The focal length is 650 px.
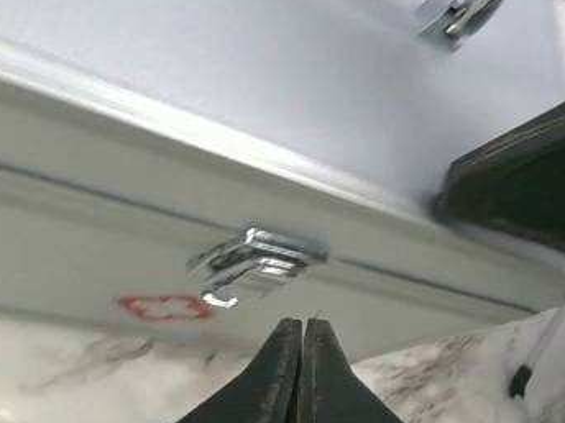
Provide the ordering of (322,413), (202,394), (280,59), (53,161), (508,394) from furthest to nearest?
(508,394), (202,394), (280,59), (53,161), (322,413)

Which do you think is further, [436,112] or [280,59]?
[436,112]

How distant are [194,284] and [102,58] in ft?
0.330

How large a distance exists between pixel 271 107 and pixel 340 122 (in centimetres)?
2.3

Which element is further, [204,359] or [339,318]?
[204,359]

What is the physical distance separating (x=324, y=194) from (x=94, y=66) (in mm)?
62

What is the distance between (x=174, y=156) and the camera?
147 millimetres

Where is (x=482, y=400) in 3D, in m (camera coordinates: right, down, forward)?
(0.130, 0.124, 0.405)

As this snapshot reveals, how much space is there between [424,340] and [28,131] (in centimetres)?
20.2

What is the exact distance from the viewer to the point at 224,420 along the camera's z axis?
0.087 meters

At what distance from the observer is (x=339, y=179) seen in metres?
0.167

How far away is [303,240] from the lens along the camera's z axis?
7.31 inches

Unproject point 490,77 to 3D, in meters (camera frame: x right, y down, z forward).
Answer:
(0.075, -0.048, 0.230)

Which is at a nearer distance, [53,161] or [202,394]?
[53,161]

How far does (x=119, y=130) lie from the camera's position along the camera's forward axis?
0.139 meters

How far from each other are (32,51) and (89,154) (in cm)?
2.6

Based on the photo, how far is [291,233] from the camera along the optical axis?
182mm

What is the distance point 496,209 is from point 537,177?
0.014 metres

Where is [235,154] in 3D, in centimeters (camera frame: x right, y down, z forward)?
(-1.1, -1.3, 15.1)

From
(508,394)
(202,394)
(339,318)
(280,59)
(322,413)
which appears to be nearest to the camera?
(322,413)

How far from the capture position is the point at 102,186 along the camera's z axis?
159 millimetres

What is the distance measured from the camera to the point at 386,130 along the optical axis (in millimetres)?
187

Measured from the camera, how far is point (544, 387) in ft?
1.472
